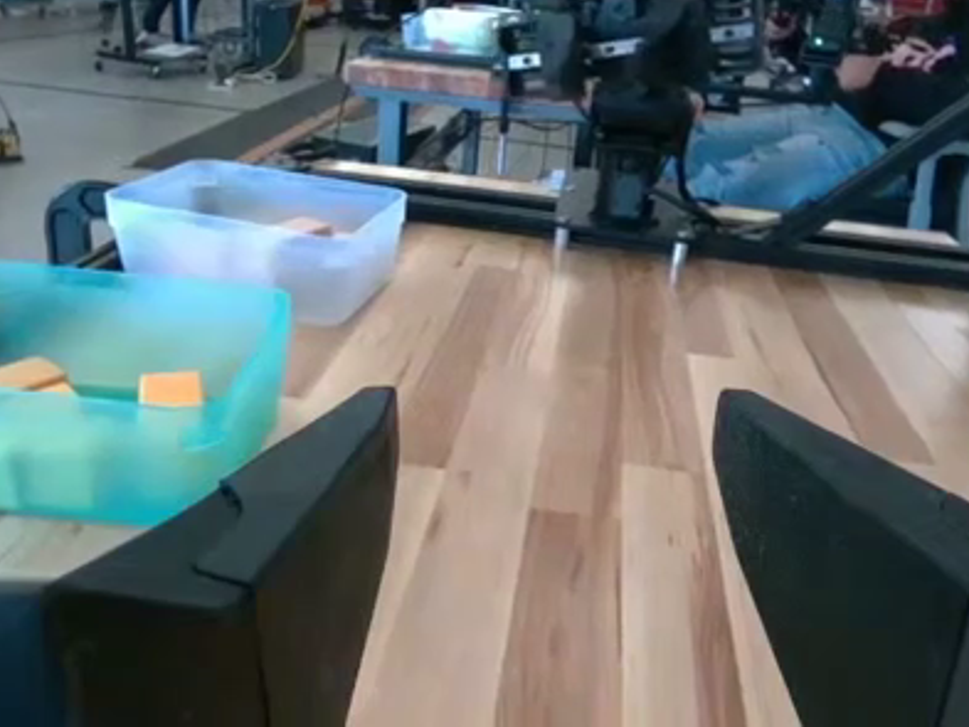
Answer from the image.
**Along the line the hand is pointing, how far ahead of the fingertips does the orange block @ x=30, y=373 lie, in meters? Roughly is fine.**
0.28 m from the fingertips.

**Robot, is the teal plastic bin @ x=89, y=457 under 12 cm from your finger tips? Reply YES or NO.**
NO

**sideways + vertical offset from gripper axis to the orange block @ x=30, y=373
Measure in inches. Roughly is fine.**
The in-plane displacement from the gripper axis to the orange block @ x=30, y=373 amounts to 10 in left and 5 in down.

